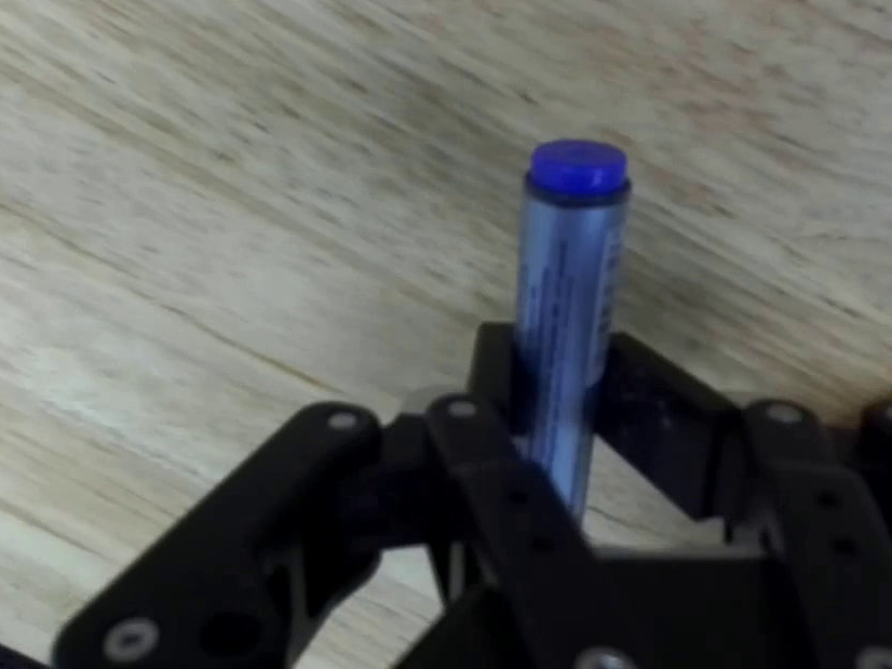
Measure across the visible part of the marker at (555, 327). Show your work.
Actual span: about 1.7 cm
Edges: (515, 322), (608, 335)
Apparent span = sqrt((608 - 515)^2 + (335 - 322)^2) = 94 px
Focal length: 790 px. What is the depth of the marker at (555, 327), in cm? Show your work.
Distance = focal length * actual span / apparent span = 790 * 1.7 / 94 = 14.3 cm
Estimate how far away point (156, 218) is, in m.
0.199
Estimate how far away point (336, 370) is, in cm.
21.2
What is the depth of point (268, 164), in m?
0.187
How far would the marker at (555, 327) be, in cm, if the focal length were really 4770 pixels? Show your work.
Distance = focal length * actual span / apparent span = 4770 * 1.7 / 94 = 86.3 cm
